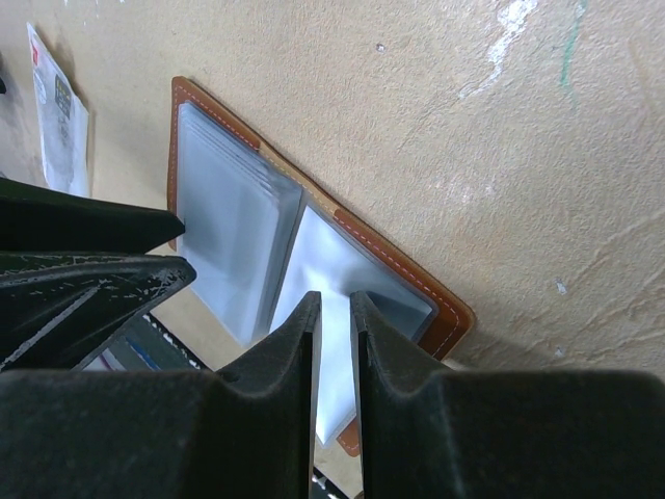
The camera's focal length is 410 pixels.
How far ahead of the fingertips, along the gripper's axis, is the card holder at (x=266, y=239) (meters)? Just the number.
0.024
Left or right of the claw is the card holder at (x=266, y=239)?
left
